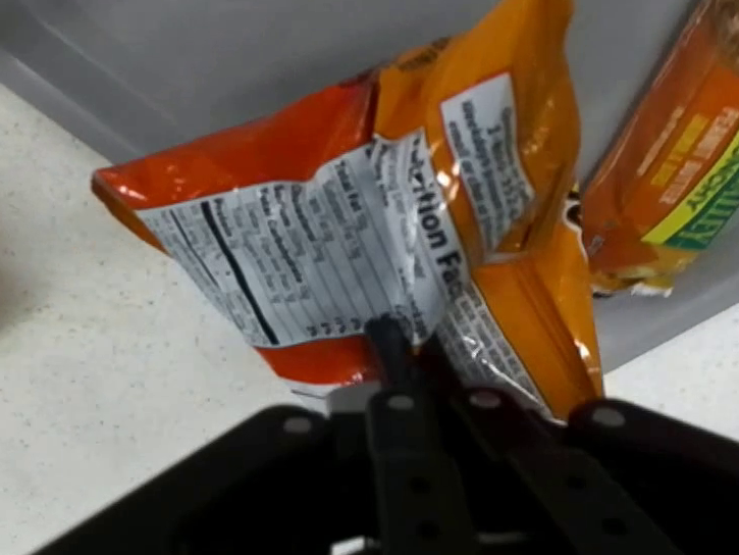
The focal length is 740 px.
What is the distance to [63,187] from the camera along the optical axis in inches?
11.10

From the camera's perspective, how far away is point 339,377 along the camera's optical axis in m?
0.172

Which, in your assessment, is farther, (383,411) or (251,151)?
(251,151)

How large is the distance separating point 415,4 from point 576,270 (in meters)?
0.118

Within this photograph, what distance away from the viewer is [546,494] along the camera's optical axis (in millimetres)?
97

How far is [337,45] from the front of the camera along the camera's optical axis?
0.808 feet

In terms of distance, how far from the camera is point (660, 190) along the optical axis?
251mm

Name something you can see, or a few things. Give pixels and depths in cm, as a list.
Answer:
- wrapped granola bar (719,144): 24.0 cm

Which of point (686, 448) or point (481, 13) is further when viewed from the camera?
point (481, 13)

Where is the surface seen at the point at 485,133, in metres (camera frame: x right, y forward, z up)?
(0.020, 0.139, 0.026)

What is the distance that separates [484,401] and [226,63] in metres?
0.166

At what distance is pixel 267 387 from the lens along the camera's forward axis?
1.165 ft

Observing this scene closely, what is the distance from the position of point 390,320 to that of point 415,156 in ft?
0.115

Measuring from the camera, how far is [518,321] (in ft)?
0.510

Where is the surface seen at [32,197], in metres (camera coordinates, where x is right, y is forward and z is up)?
(-0.135, 0.284, 0.032)

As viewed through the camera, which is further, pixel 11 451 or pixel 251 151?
pixel 11 451

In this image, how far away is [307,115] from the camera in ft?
0.498

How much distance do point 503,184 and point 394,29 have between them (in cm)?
11.8
